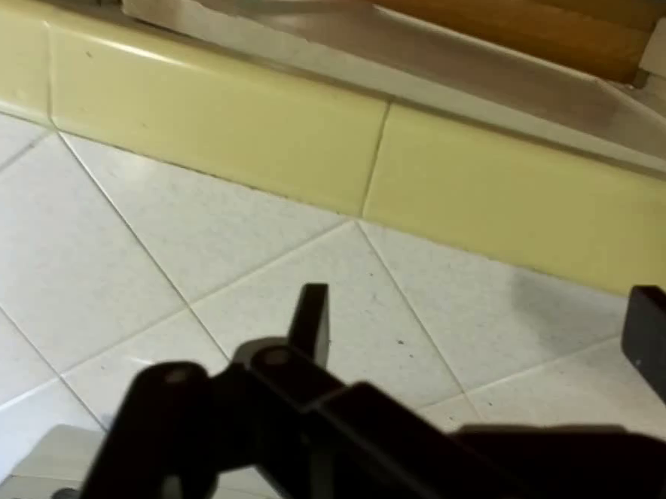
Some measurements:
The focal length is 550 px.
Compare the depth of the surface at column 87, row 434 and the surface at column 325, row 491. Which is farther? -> surface at column 87, row 434
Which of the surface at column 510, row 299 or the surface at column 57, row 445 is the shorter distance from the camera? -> surface at column 510, row 299
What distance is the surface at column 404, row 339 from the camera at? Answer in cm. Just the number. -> 28.9
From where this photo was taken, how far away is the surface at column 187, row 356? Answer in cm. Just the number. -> 32.8
